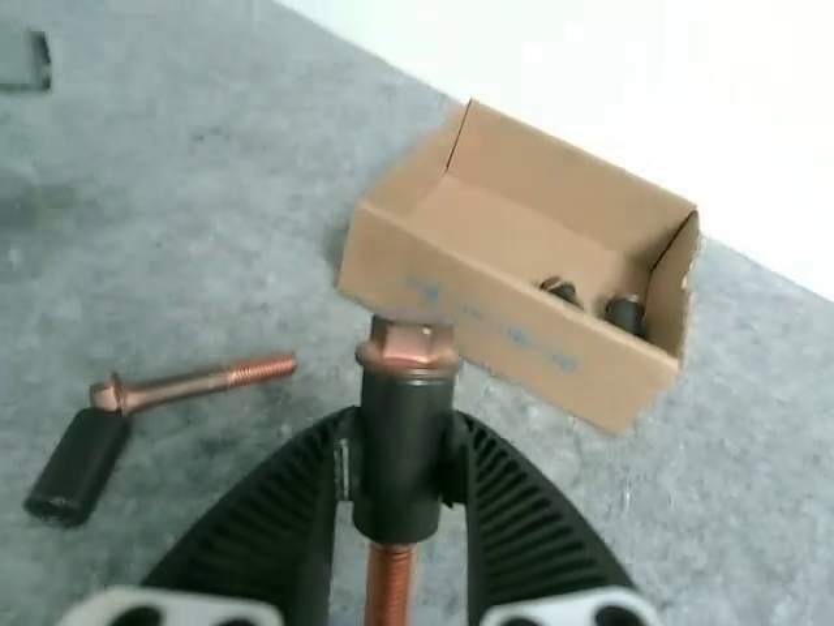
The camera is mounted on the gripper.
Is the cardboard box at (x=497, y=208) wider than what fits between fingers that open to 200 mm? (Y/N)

N

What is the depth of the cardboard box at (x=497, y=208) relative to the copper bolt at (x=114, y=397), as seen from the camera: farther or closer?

farther

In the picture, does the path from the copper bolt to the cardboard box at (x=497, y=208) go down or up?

up

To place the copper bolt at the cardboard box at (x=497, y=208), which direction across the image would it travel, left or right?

right

